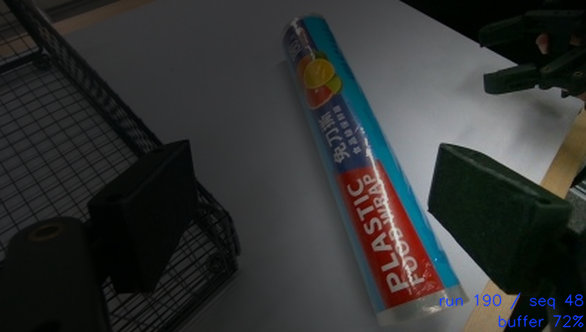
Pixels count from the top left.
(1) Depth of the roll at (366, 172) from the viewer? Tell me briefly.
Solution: The camera is 22.8 cm from the roll at (366, 172).
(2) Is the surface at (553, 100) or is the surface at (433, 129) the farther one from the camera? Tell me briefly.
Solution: That's the surface at (553, 100).
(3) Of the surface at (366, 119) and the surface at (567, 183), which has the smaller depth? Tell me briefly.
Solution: The surface at (366, 119) is closer.
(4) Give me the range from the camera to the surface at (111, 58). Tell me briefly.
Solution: About 33.9 cm from the camera.
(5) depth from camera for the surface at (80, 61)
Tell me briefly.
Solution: The surface at (80, 61) sits about 20.0 cm away.
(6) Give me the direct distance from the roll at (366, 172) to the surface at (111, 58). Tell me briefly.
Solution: Looks like 31.3 cm.
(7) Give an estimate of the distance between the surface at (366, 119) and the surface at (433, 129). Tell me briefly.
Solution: Roughly 11.9 cm in a straight line.
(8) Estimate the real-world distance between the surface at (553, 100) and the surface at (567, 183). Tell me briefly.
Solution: It comes to 13.2 cm.
